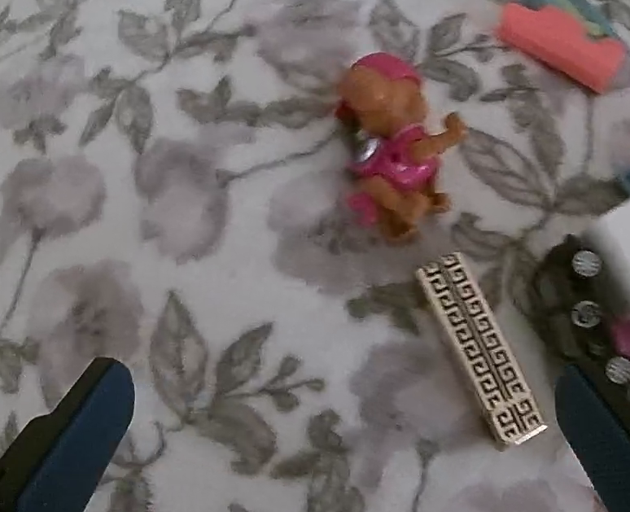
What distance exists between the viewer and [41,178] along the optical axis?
0.231 metres

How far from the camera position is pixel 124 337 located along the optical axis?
204mm

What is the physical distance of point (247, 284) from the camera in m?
0.207

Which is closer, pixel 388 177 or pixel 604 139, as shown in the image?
pixel 388 177

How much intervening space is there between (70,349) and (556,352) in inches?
8.24

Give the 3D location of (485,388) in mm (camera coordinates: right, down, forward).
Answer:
(62, 50, 173)

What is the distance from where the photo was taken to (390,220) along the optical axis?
0.673ft

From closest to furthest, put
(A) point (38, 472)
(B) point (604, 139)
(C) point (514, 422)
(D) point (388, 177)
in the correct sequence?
1. (A) point (38, 472)
2. (C) point (514, 422)
3. (D) point (388, 177)
4. (B) point (604, 139)

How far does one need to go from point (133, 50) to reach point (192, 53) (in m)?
0.038

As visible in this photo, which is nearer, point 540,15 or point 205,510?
point 205,510

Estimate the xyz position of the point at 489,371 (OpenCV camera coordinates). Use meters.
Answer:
(0.064, 0.044, 0.175)

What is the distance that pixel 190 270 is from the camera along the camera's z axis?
210 mm

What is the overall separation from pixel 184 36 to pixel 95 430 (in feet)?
0.743

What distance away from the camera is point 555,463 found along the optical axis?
0.568ft

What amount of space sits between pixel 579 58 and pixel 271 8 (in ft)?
0.553

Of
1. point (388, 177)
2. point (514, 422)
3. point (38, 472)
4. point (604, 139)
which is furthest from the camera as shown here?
point (604, 139)

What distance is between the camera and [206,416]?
0.192m

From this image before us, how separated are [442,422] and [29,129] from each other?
25.5 cm

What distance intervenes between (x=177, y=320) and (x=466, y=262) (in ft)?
0.406

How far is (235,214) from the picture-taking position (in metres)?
0.217

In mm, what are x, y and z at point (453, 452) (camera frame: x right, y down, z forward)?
(53, 77, 179)

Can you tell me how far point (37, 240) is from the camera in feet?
0.724
